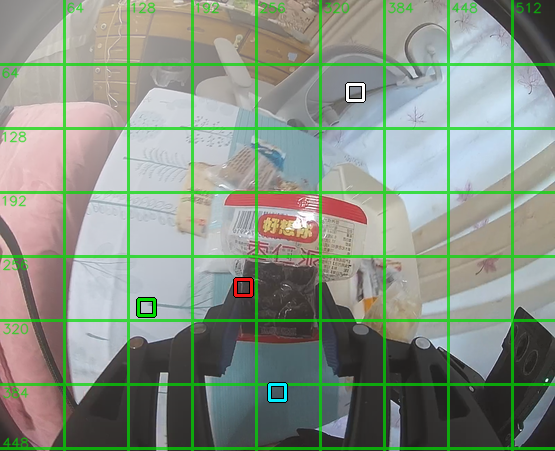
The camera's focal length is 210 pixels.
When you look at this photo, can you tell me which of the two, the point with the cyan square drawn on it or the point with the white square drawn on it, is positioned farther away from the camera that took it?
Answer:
the point with the white square drawn on it
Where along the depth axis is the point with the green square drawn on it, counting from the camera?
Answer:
22.3 cm
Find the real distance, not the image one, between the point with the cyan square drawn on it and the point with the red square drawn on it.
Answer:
26.2 cm
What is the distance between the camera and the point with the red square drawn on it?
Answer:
10.6 cm
